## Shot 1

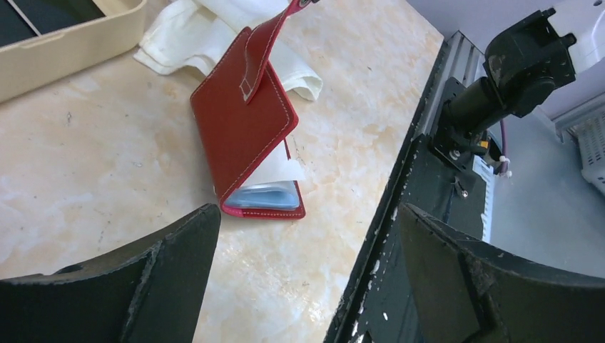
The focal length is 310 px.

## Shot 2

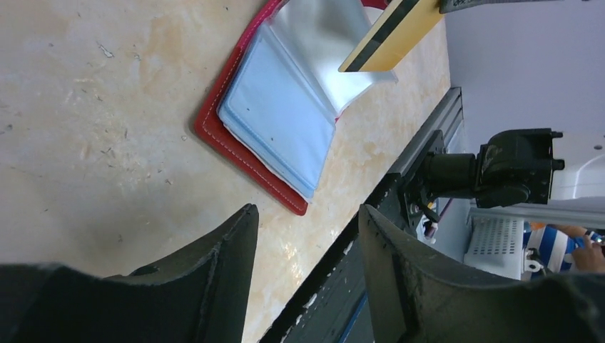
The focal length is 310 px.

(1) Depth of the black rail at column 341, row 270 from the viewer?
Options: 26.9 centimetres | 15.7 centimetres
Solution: 26.9 centimetres
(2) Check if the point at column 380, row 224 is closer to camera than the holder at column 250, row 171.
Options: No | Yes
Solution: Yes
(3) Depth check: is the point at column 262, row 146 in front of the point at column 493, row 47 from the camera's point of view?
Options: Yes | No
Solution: Yes
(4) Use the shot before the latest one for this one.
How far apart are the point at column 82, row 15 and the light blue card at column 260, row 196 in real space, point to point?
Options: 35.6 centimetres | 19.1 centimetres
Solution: 19.1 centimetres
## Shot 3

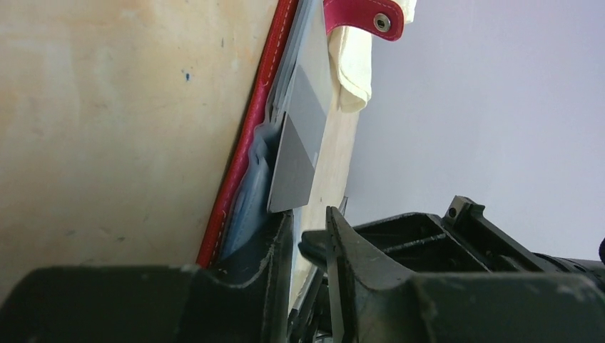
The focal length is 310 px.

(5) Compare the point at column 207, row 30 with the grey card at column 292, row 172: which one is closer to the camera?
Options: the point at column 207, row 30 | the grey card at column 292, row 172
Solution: the point at column 207, row 30
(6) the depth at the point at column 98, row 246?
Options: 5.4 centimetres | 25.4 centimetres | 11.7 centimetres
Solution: 5.4 centimetres
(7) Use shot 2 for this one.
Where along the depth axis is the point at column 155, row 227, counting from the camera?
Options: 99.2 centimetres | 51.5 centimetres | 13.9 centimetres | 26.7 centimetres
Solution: 13.9 centimetres
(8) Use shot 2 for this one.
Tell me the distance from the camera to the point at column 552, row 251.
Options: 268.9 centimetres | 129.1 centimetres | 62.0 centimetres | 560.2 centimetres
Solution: 129.1 centimetres
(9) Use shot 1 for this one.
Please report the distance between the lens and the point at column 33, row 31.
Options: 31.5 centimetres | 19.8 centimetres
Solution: 19.8 centimetres
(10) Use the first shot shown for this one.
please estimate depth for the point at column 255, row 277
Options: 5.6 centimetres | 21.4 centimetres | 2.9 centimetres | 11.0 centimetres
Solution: 21.4 centimetres
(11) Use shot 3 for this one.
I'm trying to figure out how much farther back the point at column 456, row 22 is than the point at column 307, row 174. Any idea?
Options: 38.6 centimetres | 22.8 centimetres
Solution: 38.6 centimetres
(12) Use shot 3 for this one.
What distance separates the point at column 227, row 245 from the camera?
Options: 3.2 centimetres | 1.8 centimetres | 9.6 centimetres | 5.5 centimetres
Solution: 9.6 centimetres
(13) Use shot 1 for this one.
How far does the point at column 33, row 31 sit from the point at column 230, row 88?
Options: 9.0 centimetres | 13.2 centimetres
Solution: 13.2 centimetres
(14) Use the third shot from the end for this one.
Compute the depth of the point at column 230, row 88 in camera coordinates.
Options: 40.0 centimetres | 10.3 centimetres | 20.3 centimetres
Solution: 20.3 centimetres
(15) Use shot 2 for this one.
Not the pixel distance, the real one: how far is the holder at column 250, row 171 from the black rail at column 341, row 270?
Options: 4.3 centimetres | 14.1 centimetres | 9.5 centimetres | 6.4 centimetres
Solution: 14.1 centimetres
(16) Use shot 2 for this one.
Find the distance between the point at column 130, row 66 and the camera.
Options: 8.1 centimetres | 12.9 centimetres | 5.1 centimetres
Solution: 12.9 centimetres
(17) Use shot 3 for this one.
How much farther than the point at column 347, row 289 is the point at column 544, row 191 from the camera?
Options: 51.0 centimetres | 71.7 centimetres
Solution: 51.0 centimetres
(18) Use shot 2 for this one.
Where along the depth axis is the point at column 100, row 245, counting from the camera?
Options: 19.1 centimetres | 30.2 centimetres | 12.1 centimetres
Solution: 12.1 centimetres
